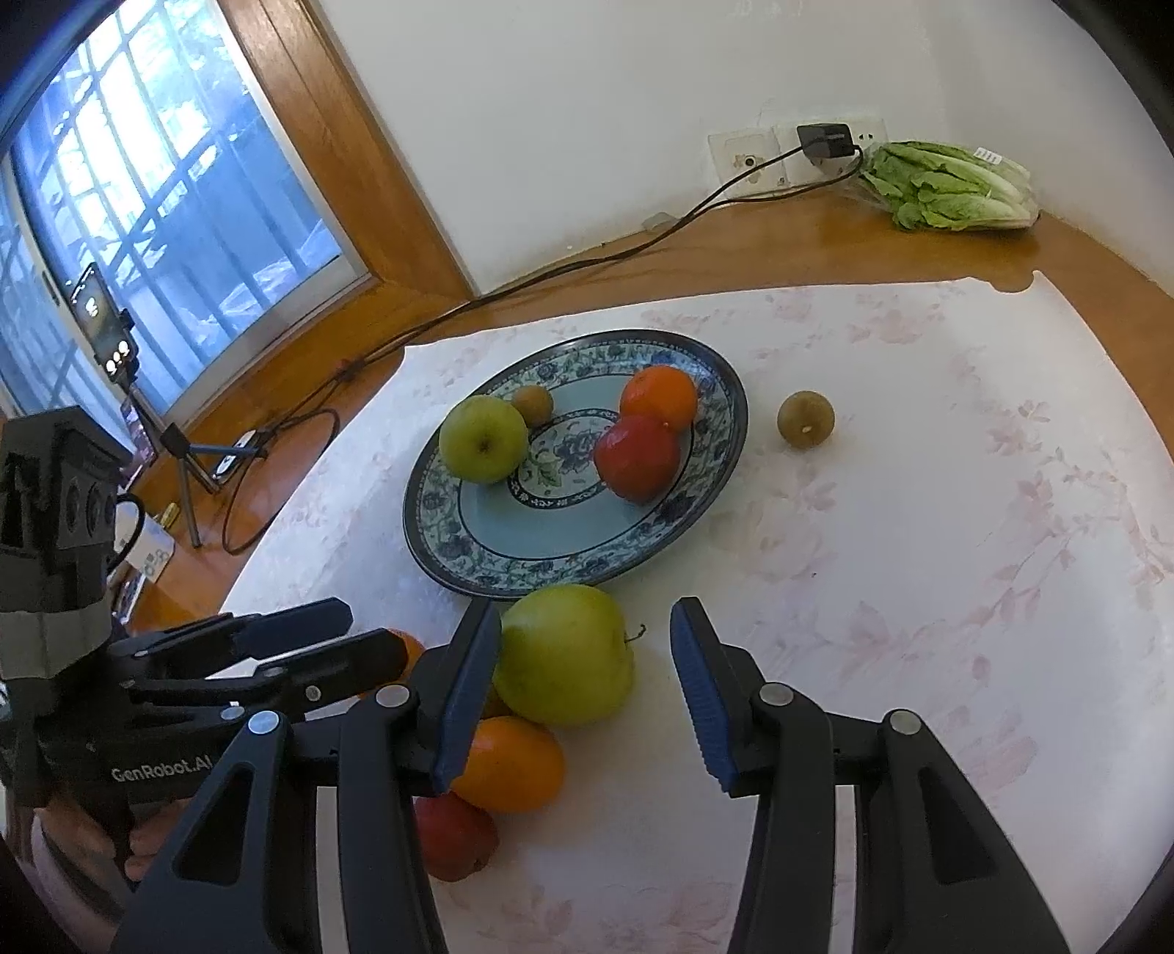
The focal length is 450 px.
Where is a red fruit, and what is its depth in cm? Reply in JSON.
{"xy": [637, 455], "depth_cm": 16.8}
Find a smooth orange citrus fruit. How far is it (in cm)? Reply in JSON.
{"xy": [515, 770], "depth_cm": 10.9}
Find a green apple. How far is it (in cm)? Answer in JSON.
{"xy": [564, 664], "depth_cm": 11.6}
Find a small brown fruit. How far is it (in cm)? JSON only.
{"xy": [805, 415], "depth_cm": 16.7}
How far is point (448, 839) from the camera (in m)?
0.098
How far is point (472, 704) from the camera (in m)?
0.086
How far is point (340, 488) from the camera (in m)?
0.303
